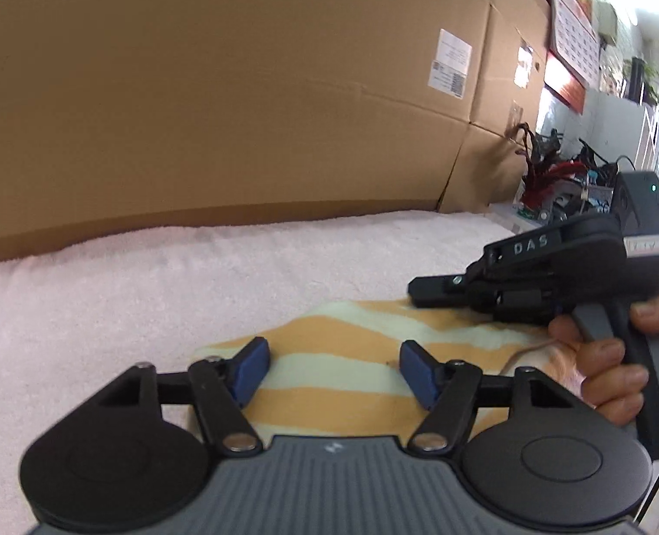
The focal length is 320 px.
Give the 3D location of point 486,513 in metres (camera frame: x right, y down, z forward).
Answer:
(0.027, 0.042, 0.038)

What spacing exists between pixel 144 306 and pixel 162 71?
197 mm

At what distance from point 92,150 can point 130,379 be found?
247 millimetres

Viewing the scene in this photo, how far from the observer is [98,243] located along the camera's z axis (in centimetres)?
25.6

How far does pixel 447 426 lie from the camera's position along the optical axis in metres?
0.063

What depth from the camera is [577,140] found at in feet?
2.453

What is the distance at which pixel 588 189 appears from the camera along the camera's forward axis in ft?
1.488

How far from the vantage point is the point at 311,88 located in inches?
11.55

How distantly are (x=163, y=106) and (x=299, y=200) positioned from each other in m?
0.189

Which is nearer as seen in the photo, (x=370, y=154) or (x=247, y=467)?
(x=247, y=467)

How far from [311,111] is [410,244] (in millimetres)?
186

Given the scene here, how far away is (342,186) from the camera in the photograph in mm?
390

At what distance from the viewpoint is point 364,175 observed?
397mm

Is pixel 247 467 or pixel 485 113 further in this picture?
pixel 485 113

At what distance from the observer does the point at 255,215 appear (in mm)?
353

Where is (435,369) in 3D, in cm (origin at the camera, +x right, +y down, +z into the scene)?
(3.5, 3.4, 9.9)

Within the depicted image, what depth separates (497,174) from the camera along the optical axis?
1.847 ft

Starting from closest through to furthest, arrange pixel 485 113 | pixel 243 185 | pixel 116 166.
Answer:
1. pixel 116 166
2. pixel 243 185
3. pixel 485 113

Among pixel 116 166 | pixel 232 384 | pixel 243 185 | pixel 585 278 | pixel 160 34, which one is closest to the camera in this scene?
pixel 232 384

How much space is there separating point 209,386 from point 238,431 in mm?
22

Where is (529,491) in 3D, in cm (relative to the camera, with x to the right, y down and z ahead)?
(3.7, 4.1, 4.0)

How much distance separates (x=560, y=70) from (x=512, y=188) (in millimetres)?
369
